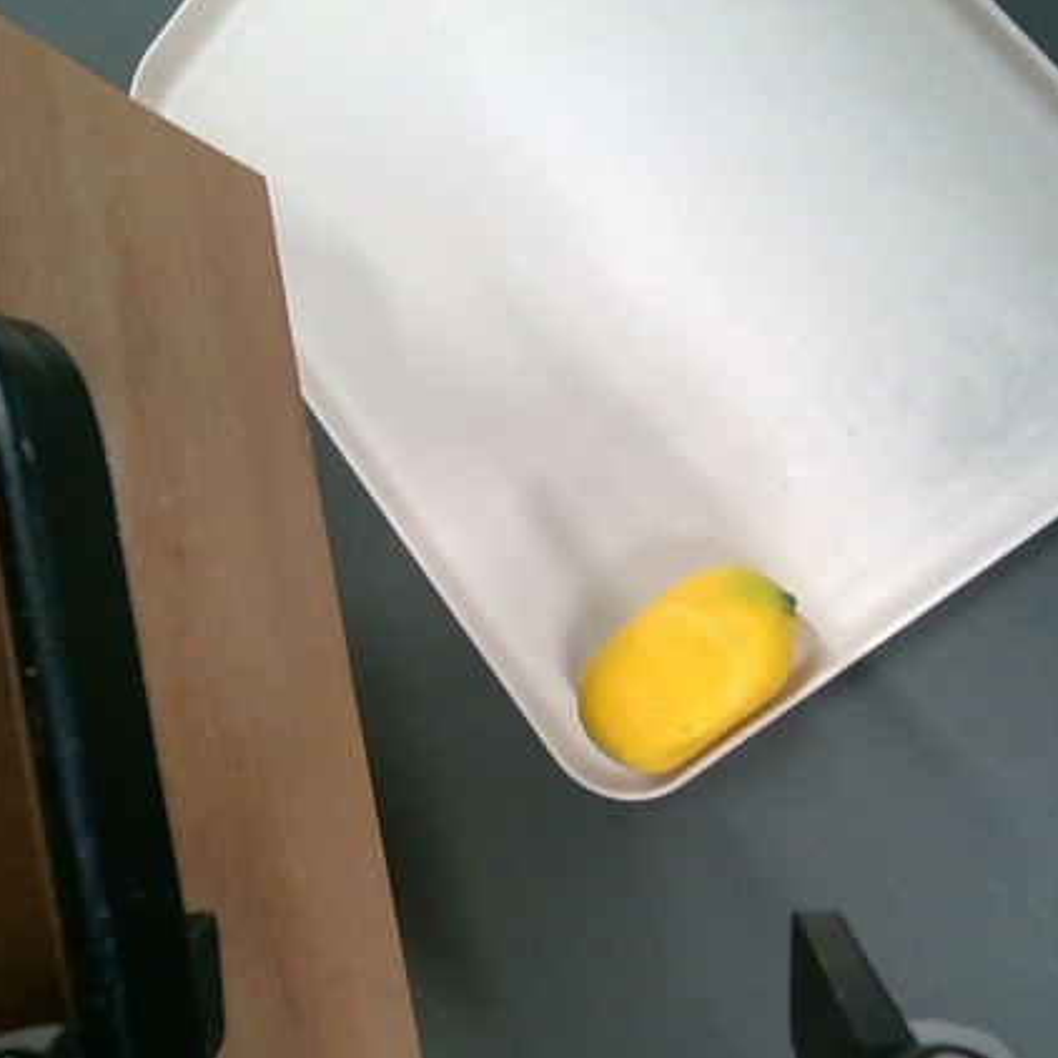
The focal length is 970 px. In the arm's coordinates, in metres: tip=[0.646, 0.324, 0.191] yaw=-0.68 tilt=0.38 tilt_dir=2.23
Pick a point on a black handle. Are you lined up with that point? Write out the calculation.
Black handle: at (131, 979)
Going straight down, the gripper lands at: (721, 736)
Offset right in the image: about -0.016 m
Offset up in the image: about 0.014 m (as if seen from straight overhead; perspective puts the point's pixel below the landing spot)
Image right, in the arm's axes = (cos(yaw), sin(yaw)) = (cos(-0.68), sin(-0.68)) = (0.778, -0.629)
Image up, in the arm's axes = (-sin(yaw), cos(yaw)) = (0.629, 0.778)
Move = offset right * image right + offset up * image up = -0.016 * (0.778, -0.629) + 0.014 * (0.629, 0.778) = (-0.004, 0.021) m
Goal = tip + move = (0.646, 0.324) + (-0.004, 0.021) = (0.642, 0.345) m
Length of the move = sqrt((-0.004)^2 + 0.021^2) = 0.021 m
Lined up (within 0.02 m)? 0.021 >= 0.02, so no
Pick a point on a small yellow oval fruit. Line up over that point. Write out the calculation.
Small yellow oval fruit: at (705, 653)
Going straight down, the gripper lands at: (721, 736)
Offset right in the image: about -0.002 m
Offset up in the image: about 0.028 m
Image right, in the arm's axes = (cos(yaw), sin(yaw)) = (cos(-0.68), sin(-0.68)) = (0.778, -0.629)
Image up, in the arm's axes = (-sin(yaw), cos(yaw)) = (0.629, 0.778)
Move = offset right * image right + offset up * image up = -0.002 * (0.778, -0.629) + 0.028 * (0.629, 0.778) = (0.016, 0.023) m
Goal = tip + move = (0.646, 0.324) + (0.016, 0.023) = (0.662, 0.347) m
Length of the move = sqrt(0.016^2 + 0.023^2) = 0.028 m
Lined up before moving (within 0.02 m)? 0.028 >= 0.02, so no
